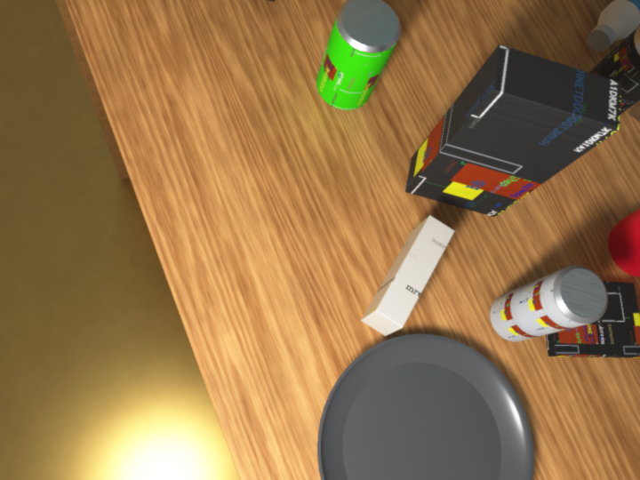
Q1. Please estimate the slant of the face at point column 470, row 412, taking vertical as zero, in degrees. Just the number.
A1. 90

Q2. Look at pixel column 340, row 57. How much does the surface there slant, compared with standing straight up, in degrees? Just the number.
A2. 0

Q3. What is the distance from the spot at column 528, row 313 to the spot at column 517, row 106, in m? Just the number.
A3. 0.204

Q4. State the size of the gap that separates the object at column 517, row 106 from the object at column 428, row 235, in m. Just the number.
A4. 0.045

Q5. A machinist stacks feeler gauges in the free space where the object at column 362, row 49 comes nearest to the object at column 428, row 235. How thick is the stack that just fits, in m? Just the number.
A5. 0.158

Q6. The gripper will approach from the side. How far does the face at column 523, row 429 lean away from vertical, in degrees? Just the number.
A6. 51

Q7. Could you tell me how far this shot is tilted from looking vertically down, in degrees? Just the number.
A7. 20

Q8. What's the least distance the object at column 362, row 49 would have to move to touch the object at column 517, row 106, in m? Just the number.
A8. 0.083

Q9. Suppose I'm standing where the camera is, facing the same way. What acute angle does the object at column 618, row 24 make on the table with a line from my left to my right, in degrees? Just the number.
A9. 46

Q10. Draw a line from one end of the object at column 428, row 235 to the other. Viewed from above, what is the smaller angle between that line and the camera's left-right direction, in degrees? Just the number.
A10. 59

